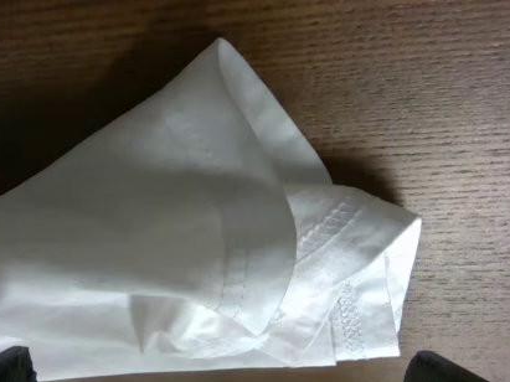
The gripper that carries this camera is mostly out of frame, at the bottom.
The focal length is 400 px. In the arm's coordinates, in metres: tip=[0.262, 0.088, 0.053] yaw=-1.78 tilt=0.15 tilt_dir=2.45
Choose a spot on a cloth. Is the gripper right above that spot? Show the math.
Cloth: at (180, 254)
Going straight down, the gripper lands at: (228, 272)
Error right in the picture: about -0.016 m
Error up in the picture: about 0.004 m
Picture right, in the arm's axes = (cos(yaw), sin(yaw)) = (cos(-1.78), sin(-1.78)) = (-0.208, -0.978)
Picture up, in the arm's axes = (-sin(yaw), cos(yaw)) = (0.978, -0.208)
Move = error right * picture right + error up * picture up = -0.016 * (-0.208, -0.978) + 0.004 * (0.978, -0.208) = (0.007, 0.015) m
Target = tip + move = (0.262, 0.088) + (0.007, 0.015) = (0.269, 0.103) m
Length of the move = sqrt(0.007^2 + 0.015^2) = 0.017 m
Lined up (within 0.02 m)? 0.017 < 0.02, so yes
